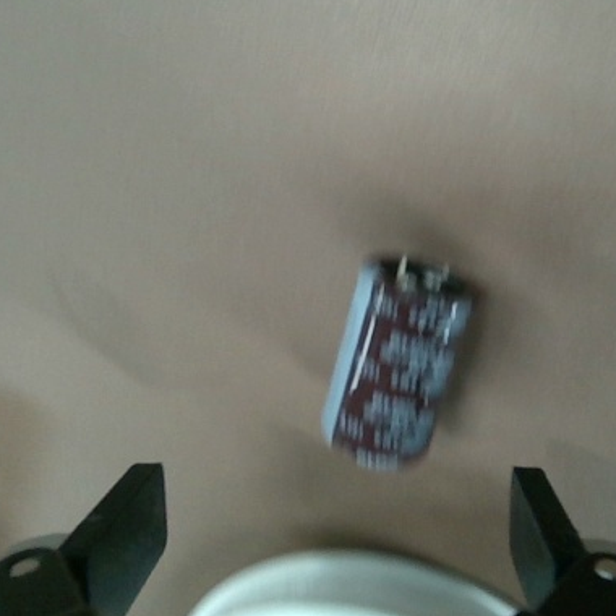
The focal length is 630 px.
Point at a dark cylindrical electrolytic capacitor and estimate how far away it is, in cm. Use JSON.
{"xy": [412, 307], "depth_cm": 14.4}
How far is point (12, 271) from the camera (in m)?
0.20
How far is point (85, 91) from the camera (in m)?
0.17
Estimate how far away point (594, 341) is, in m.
0.16
